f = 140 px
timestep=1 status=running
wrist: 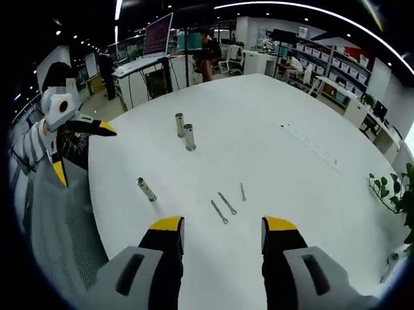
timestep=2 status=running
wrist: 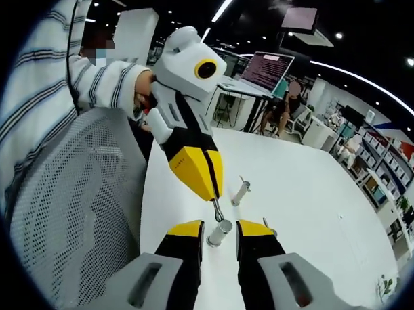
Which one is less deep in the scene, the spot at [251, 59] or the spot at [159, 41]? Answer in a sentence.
Pretty sure it's the spot at [251, 59].

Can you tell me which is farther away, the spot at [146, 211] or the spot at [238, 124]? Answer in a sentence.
The spot at [238, 124] is more distant.

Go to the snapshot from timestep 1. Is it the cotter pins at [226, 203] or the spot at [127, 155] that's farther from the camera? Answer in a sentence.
The spot at [127, 155] is the more distant one.

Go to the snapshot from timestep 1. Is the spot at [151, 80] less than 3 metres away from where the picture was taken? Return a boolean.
true

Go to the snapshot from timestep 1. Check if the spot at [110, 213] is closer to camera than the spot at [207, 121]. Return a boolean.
true

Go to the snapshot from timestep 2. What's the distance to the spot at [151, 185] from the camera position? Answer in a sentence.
That's 0.27 metres.

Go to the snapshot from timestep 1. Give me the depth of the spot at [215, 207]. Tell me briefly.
Roughly 0.23 metres.

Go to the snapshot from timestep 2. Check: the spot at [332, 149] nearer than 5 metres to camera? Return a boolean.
true

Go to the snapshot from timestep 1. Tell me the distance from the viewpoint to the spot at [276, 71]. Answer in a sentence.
The spot at [276, 71] sits about 3.02 metres away.

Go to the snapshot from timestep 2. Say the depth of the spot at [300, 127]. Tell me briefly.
Approximately 3.00 metres.

